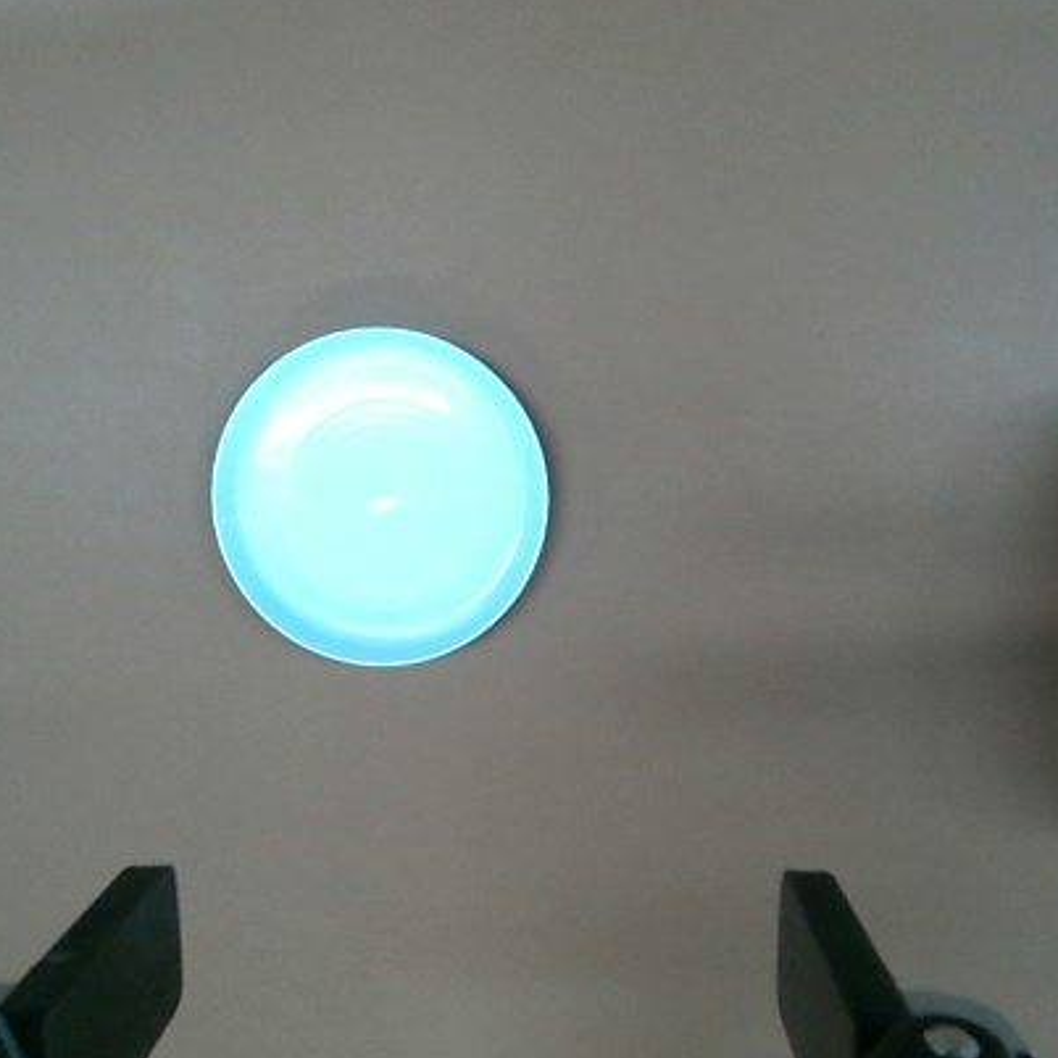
Would you say the light blue plate is wider than 43 centimetres? Write 1 for yes and 0 for no. 0
camera to the light blue plate distance pls
I need it in cm. Answer in a sentence. The depth is 56.7 centimetres.
